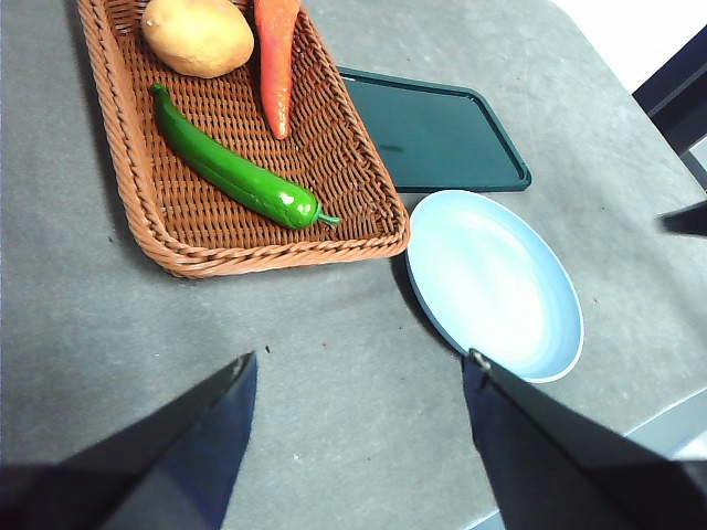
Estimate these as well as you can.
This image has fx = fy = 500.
The along-axis distance from the fingertips to the pepper works out to 23.5 centimetres.
In the tool frame, the up-or-down offset from the tool line to the pepper is 1.0 centimetres up.
From the viewpoint of this photo, the wicker basket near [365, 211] is 39.0 centimetres away.
With respect to the gripper tips, the lateral displacement of the pepper is 8.8 centimetres to the left.
